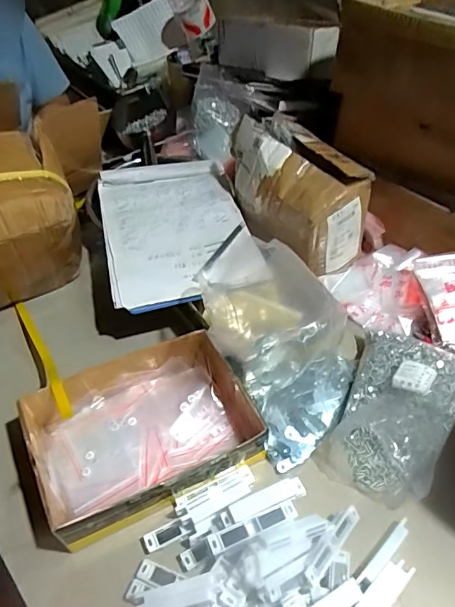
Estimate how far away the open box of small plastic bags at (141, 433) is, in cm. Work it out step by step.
Endpoints: (21, 490), (239, 381)
True size ≈ 29.6 cm
Apparent size = √((239 − 21)² + (490 − 381)²) = 244 px
Focal length ≈ 470 px
Depth = focal length × true size ÷ apparent size = 470 × 29.6 ÷ 244 = 57.0 cm
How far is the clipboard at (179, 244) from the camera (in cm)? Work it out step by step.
Endpoints: (167, 164), (167, 307)
True size ≈ 22.2 cm
Apparent size = 307 − 164 = 143 px
Depth = focal length × true size ÷ apparent size = 470 × 22.2 ÷ 143 = 73.0 cm
